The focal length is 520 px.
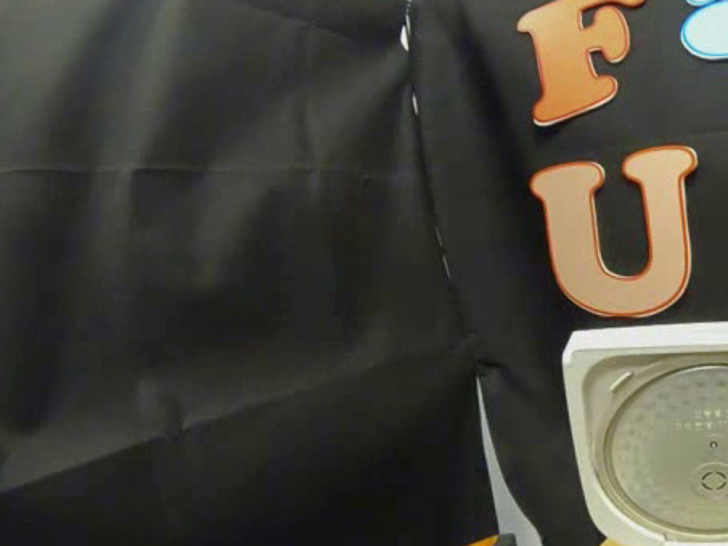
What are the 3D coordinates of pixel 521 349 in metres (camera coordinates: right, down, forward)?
(0.346, 0.192, 1.083)

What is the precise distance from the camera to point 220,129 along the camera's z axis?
0.85 meters

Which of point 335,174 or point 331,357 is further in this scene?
point 335,174

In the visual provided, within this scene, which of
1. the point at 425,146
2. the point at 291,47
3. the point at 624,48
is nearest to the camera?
the point at 624,48

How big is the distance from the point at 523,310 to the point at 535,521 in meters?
0.61

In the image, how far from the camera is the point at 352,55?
1156mm

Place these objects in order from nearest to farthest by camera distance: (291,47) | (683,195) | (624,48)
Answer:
(683,195) < (624,48) < (291,47)

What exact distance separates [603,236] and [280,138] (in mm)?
643

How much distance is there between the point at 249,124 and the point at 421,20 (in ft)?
2.27

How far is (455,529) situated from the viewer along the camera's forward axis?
1.01 m

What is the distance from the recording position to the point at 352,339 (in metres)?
0.94

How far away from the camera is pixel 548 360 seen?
1039 mm

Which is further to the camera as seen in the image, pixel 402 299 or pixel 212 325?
pixel 402 299

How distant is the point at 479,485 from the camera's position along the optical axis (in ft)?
3.58

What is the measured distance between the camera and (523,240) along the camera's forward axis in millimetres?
1063

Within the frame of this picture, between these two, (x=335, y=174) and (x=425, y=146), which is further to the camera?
(x=425, y=146)

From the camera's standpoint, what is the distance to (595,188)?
0.87 meters

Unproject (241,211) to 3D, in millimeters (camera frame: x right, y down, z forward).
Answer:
(-213, -115, 846)

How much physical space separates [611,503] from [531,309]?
69.6 centimetres

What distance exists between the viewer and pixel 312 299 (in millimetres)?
906

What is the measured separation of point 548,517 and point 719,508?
0.86 m

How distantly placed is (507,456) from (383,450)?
15.31 inches

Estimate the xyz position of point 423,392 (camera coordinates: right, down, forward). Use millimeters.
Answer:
(114, 273, 1022)
